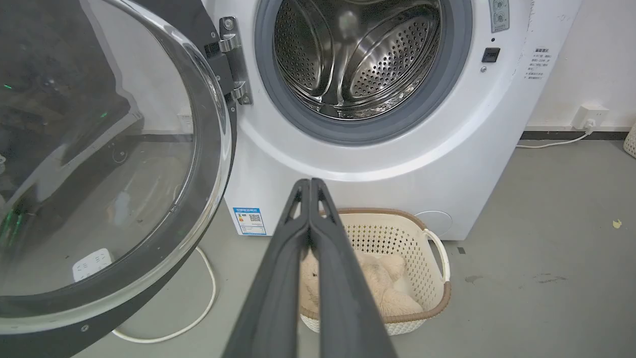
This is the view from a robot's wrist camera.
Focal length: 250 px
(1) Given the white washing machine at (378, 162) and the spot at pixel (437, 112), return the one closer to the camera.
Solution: The spot at pixel (437, 112)
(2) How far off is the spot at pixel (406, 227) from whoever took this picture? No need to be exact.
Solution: 57 cm
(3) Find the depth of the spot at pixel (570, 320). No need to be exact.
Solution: 51 cm
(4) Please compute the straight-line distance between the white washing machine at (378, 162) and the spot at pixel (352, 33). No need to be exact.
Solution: 43 cm
